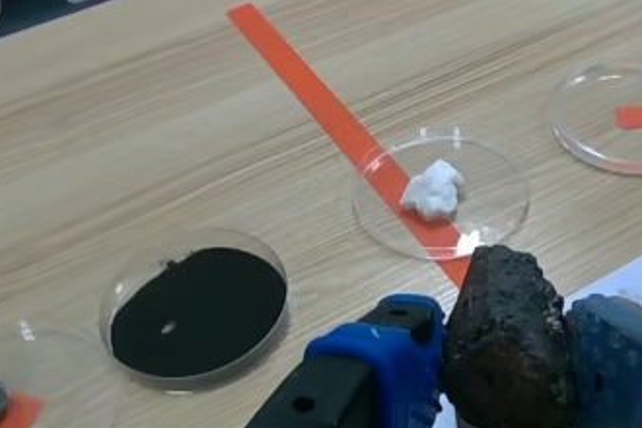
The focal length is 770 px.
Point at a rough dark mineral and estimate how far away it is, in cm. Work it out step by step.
Pixel: (508, 347)
Endpoints: (444, 349), (569, 349)
Span in the image = 569 - 444 = 125 px
Actual span ≈ 2.3 cm
Depth = focal length · actual span / span in the image = 770 · 2.3 / 125 = 14.2 cm
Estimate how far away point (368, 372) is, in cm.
11.3
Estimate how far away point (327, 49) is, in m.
0.486
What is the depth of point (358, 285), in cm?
37.1
